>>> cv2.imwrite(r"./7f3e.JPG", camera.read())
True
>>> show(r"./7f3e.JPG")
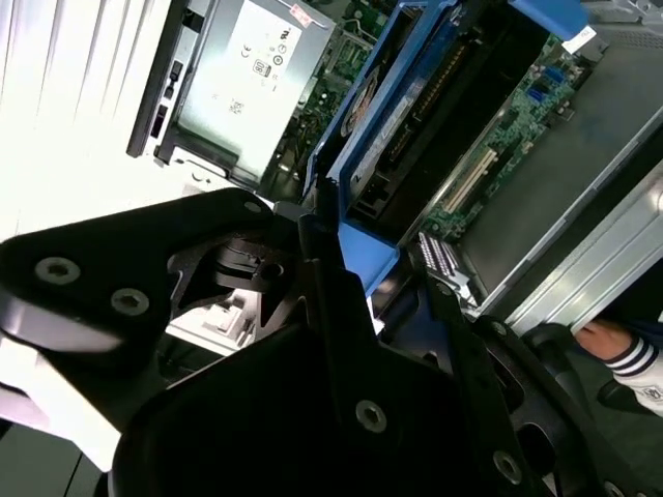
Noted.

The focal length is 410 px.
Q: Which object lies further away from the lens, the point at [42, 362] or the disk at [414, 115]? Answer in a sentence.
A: The disk at [414, 115] is further away.
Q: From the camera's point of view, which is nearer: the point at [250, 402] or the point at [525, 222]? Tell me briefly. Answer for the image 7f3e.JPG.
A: The point at [250, 402], by the look of it.
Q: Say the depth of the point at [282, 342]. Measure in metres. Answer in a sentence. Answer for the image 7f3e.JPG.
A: The depth is 0.079m.
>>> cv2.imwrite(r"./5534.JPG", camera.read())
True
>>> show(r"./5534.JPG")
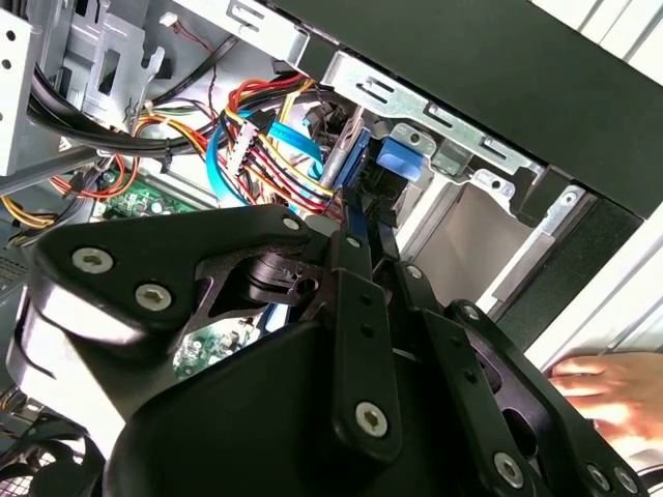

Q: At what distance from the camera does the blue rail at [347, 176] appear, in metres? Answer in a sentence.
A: The depth is 0.169m.
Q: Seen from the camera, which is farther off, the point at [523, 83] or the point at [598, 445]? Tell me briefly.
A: the point at [523, 83]
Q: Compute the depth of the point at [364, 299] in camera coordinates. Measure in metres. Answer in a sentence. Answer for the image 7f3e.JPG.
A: It's about 0.091m away.
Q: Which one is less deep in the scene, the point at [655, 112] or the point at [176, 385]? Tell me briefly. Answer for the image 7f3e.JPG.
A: the point at [176, 385]
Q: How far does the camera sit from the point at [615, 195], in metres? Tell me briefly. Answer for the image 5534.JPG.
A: Maybe 0.141m.
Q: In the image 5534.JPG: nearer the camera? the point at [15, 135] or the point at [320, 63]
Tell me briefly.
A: The point at [320, 63].
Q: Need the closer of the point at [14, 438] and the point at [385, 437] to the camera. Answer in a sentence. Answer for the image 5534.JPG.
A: It looks like the point at [385, 437] is nearer.
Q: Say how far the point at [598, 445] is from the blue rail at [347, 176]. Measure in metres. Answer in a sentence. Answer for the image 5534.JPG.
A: The distance is about 0.120m.
